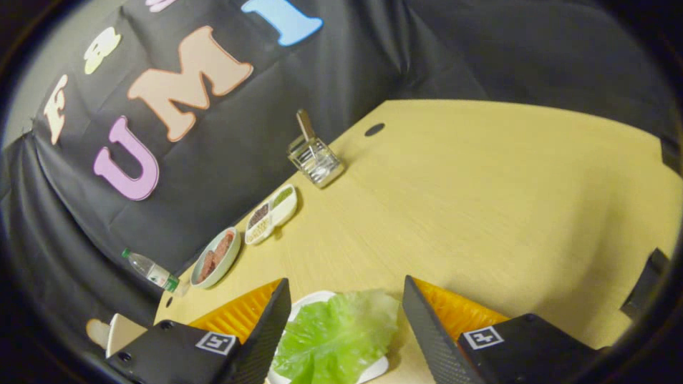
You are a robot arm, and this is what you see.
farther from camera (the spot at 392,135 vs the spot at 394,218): the spot at 392,135
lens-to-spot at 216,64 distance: 576 millimetres
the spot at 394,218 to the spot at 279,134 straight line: 589 millimetres
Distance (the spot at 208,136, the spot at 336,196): 545 millimetres
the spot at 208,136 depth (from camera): 665 millimetres
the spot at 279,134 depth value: 733 millimetres
